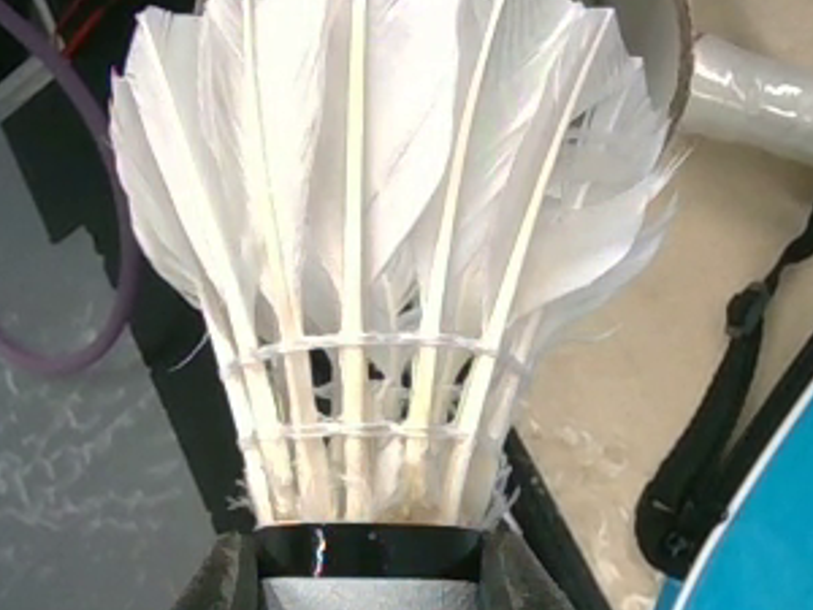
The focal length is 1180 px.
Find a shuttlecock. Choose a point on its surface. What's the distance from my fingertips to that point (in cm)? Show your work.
Where the fingertips would meet: pixel (374, 551), depth ≈ 15.0 cm
Shuttlecock: pixel (394, 128), depth ≈ 12.1 cm
Forward = object depth − fingertip depth = 12.1 − 15.0 = -2.9 cm
Right of the fingertips ≈ 0.2 cm
Down from the fingertips ≈ -4.6 cm
Straight-line distance = √(forward² + right² + down²) = √((-2.9)² + 0.2² + (-4.6)²) = 5.4 cm
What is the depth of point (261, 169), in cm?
12.4
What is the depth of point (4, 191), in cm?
51.9
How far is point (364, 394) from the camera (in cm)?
12.6
